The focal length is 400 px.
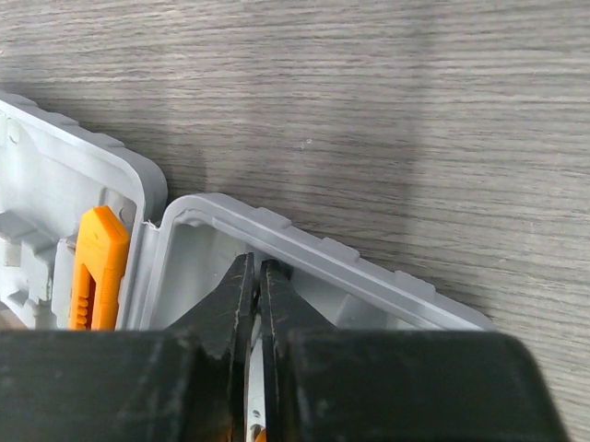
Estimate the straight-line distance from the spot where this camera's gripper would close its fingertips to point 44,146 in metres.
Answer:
0.102

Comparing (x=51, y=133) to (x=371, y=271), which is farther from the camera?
(x=51, y=133)

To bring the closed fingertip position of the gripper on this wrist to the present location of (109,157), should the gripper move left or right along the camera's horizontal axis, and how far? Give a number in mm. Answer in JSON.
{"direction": "left", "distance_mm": 50}

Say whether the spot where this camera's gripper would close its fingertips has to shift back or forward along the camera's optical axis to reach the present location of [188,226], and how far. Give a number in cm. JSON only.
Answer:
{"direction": "back", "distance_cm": 1.8}

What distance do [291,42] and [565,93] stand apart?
74mm

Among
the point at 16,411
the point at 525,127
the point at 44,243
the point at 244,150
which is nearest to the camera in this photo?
the point at 16,411

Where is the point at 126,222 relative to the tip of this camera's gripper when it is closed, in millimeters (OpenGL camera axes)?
(-52, 17, -3)

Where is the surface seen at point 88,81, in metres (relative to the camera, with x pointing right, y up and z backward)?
(-0.081, 0.055, -0.150)

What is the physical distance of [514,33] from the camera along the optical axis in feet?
0.338

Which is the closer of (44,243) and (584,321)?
(584,321)

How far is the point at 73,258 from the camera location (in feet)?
0.507

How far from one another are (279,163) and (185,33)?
0.178 feet

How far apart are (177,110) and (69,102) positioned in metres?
0.053

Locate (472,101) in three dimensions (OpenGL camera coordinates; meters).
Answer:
(0.047, 0.032, -0.110)

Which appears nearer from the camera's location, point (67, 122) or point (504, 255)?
point (504, 255)

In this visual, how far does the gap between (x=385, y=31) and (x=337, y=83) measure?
1.9 centimetres

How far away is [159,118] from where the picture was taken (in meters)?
0.144

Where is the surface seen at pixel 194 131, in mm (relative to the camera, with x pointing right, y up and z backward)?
(-36, 32, -140)

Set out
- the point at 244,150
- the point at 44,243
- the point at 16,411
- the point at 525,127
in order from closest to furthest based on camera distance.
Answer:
1. the point at 16,411
2. the point at 525,127
3. the point at 244,150
4. the point at 44,243

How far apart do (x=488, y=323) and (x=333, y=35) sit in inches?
3.73

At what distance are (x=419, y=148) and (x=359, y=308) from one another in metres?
0.051

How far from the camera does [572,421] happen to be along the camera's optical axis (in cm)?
12.5

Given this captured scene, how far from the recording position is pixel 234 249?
0.143m

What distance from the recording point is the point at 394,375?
0.033 m

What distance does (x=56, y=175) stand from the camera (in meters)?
0.164

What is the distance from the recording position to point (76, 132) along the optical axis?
13.9cm

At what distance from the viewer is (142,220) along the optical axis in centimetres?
13.1
